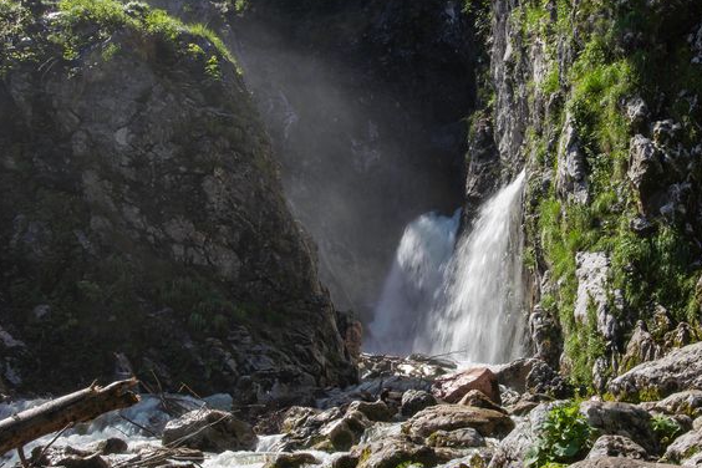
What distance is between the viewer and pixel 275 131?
36380 mm

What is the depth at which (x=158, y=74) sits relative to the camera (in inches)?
1002

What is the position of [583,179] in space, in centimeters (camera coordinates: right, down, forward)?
(490, -115, 1730)

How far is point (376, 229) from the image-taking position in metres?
35.6

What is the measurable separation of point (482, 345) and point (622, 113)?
9.76 metres

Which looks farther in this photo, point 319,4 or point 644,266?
point 319,4

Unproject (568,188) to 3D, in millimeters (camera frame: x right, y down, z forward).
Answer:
(4719, -993, 17820)

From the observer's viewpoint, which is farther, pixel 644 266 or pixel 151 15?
pixel 151 15

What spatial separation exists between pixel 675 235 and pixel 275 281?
12.6 metres

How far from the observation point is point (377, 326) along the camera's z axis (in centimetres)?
3266

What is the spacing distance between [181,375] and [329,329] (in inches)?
176

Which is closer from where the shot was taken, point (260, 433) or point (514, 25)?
point (260, 433)

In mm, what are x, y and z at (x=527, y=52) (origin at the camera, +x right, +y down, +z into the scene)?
(4857, -4993, 22804)

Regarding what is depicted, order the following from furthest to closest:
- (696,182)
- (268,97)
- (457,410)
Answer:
(268,97) > (696,182) > (457,410)

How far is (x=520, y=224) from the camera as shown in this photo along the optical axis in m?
21.6

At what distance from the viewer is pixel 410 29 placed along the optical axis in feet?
116

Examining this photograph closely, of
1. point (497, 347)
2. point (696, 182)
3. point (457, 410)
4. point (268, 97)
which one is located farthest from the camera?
point (268, 97)

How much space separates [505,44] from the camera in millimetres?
25347

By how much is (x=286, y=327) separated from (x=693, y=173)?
12.3 m

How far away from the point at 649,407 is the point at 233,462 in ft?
21.5

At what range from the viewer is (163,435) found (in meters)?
15.3

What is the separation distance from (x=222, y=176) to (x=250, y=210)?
49.9 inches

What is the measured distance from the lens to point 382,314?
32.9 m
